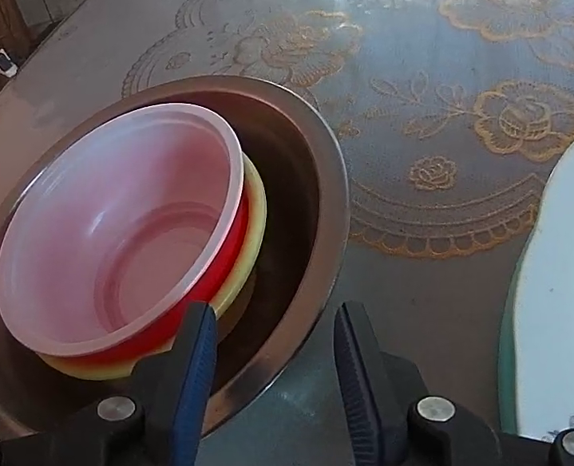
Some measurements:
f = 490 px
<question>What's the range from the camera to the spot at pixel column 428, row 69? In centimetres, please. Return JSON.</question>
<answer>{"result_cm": 25.2}</answer>
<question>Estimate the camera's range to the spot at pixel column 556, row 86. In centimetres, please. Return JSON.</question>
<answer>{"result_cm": 21.6}</answer>
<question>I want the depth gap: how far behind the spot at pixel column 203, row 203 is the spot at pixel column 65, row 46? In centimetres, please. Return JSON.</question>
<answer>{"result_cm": 23.7}</answer>
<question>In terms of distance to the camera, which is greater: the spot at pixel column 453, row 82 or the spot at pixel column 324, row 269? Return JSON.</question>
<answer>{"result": "spot at pixel column 453, row 82"}</answer>
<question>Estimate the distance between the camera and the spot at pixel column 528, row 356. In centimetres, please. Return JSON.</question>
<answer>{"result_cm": 10.7}</answer>
